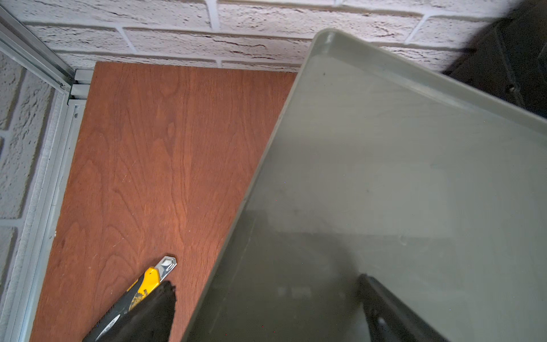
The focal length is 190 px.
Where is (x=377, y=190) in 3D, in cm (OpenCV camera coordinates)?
(6.3, 0.8, 11.1)

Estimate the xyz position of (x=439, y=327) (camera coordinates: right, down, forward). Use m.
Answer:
(0.088, 0.072, 0.098)

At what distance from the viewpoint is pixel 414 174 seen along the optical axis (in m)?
0.117

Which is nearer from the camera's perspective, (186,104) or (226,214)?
(226,214)

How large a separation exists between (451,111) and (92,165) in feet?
1.490

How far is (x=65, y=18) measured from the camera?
0.287 meters

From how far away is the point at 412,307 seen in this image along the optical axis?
0.098 m

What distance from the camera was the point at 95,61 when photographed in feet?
1.176

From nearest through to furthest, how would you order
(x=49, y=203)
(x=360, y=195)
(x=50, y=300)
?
(x=360, y=195)
(x=50, y=300)
(x=49, y=203)

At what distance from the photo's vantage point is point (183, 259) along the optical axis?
288mm

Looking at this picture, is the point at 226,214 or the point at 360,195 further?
the point at 226,214

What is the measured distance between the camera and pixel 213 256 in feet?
0.956

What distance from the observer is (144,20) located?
0.948 feet

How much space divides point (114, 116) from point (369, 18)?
1.446 ft

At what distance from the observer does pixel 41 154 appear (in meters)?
0.339

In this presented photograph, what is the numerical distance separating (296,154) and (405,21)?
0.336 m

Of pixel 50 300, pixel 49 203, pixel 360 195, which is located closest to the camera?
pixel 360 195

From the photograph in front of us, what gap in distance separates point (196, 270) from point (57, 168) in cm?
30.3

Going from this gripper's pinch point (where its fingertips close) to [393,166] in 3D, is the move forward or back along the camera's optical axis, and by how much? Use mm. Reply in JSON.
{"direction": "forward", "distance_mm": 21}

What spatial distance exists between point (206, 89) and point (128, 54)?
0.479 ft

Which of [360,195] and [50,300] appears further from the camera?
[50,300]

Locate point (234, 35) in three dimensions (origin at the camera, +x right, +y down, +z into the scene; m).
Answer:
(-0.056, -0.215, 0.312)

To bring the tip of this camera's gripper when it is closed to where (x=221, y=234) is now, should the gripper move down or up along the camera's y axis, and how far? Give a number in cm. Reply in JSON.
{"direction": "down", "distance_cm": 3.5}

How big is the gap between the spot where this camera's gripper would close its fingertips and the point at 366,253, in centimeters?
5.3

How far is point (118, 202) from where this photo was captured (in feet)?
0.990

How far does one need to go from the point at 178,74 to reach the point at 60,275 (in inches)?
13.76

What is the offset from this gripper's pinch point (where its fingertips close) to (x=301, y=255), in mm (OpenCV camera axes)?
(16, -12, 3)
